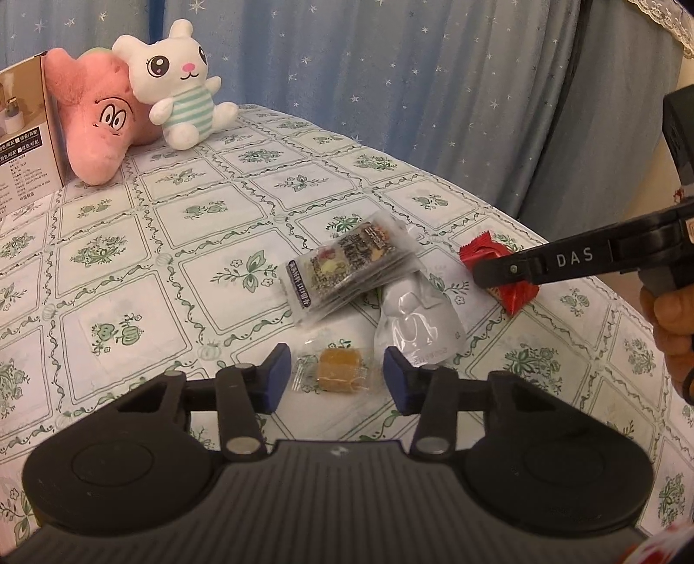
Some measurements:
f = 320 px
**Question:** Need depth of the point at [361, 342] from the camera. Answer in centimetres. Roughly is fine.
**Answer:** 18 cm

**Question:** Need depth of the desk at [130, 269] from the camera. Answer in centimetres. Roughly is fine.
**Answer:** 20 cm

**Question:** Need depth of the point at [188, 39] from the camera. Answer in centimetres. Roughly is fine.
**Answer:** 31 cm

